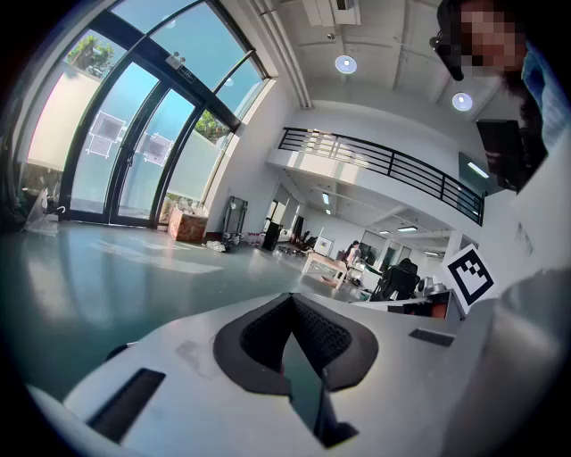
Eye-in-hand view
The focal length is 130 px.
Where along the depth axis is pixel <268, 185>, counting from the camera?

4.33 m.

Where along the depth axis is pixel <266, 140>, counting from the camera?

3.33 m.

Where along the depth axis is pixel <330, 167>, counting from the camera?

3.06 m.

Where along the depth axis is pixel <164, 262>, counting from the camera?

1.32 m.

